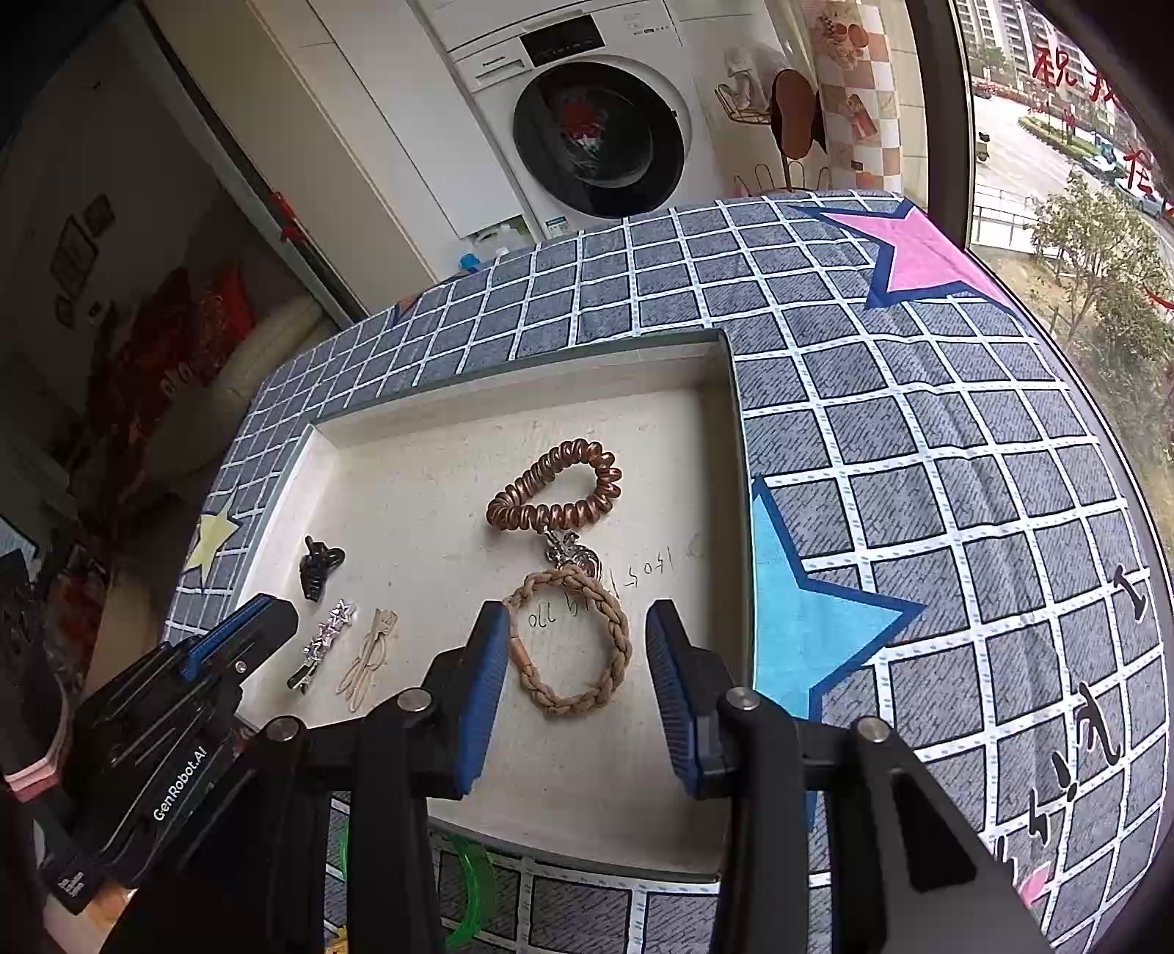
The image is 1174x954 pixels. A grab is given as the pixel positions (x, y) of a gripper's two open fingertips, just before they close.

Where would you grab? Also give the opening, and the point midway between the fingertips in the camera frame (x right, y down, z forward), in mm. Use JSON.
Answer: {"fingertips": [[296, 568], [353, 594]], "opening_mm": 70, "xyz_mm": [-152, 48, 239]}

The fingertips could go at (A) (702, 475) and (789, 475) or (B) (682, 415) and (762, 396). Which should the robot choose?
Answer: A

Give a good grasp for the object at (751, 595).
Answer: [[717, 529], [782, 525]]

